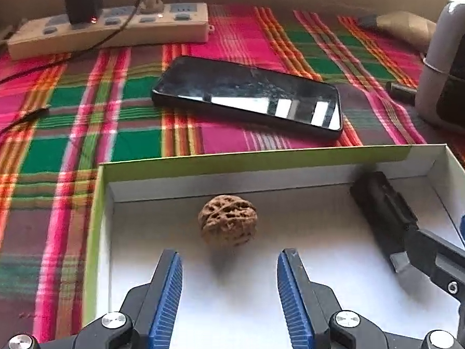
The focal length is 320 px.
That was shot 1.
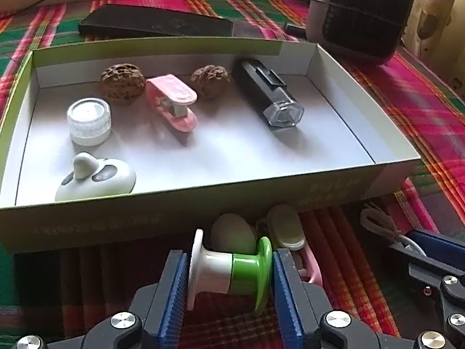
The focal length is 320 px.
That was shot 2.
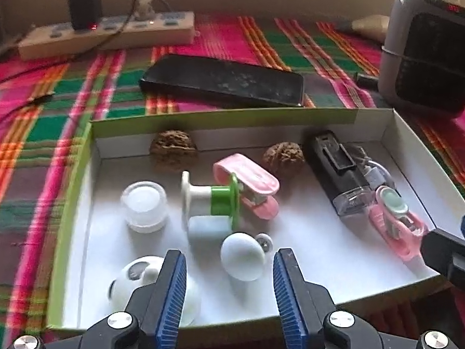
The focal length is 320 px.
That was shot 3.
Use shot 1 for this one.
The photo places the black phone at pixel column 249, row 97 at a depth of 10.2 inches.
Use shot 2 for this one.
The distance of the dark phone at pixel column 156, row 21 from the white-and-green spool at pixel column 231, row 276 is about 11.0 inches.
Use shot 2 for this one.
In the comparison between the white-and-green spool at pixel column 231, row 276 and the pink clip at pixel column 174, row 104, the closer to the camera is the white-and-green spool.
